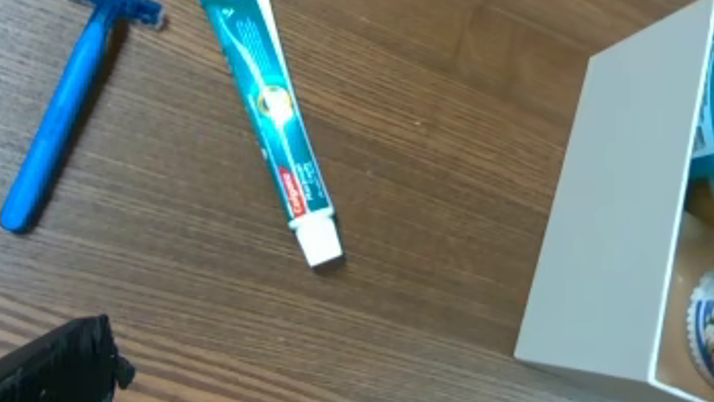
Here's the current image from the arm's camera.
In a 1x2 grid whose cells are indexed by increasing x, which cell contains the blue razor at (119, 5), column 0 or column 1?
(a) column 1 (b) column 0
(b)
Which is horizontally closer to the right edge of the image, the teal laminate toothpaste tube at (233, 1) or the blue razor at (119, 5)?
(a) the teal laminate toothpaste tube (b) the blue razor
(a)
If one sentence says the teal laminate toothpaste tube at (233, 1) is not left of centre and another says the teal laminate toothpaste tube at (233, 1) is not right of centre, which sentence is wrong, the first or the second?
(a) the first (b) the second
(a)
